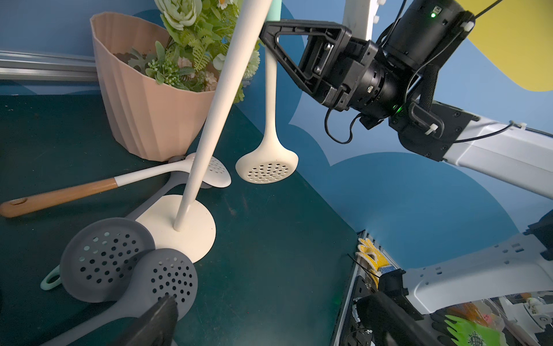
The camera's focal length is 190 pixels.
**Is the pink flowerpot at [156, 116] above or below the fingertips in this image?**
Above

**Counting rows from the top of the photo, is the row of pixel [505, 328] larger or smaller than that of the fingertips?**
Larger

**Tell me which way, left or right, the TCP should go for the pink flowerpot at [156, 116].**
Left

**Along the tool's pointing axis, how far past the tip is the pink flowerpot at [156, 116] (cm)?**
Approximately 27.1 cm

